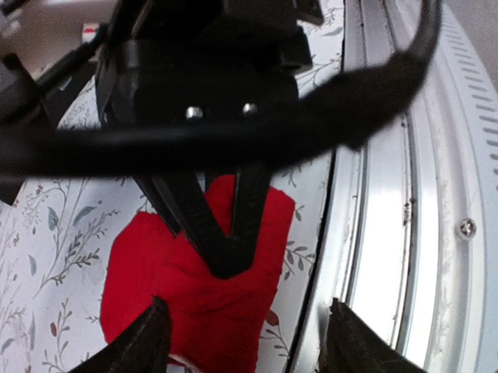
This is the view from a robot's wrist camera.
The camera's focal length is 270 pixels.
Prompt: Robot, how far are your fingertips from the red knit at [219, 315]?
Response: Something like 1.3 centimetres.

